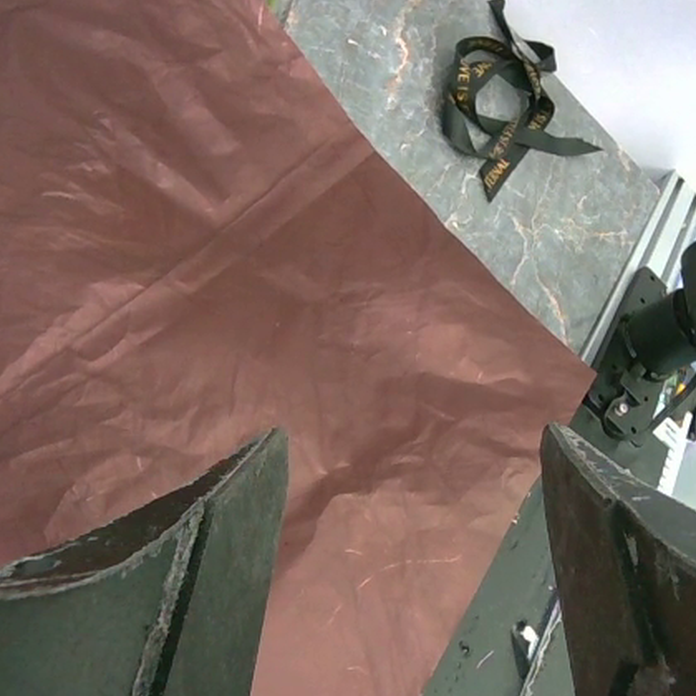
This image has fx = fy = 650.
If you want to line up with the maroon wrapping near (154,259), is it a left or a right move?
left
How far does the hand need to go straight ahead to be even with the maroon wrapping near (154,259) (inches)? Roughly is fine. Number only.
8
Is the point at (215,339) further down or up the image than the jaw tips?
up
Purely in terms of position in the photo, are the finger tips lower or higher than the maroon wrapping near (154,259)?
lower
